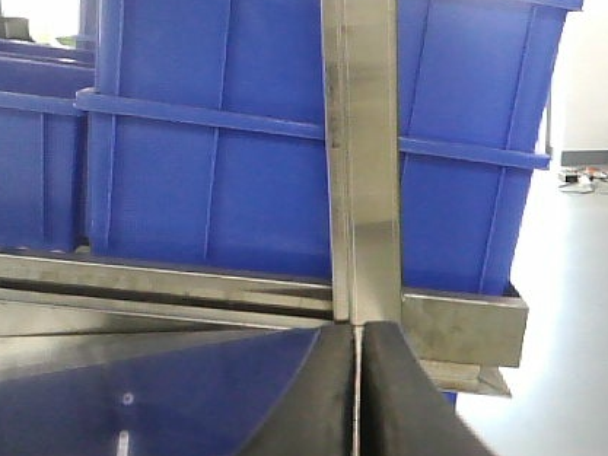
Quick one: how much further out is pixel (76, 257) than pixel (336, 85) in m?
Roughly 0.115 m
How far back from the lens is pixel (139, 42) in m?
Roughly 0.696 m
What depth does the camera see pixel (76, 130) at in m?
Roughly 0.759 m
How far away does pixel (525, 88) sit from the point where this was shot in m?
Roughly 0.682 m
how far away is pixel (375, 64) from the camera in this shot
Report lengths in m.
Roughly 0.592 m
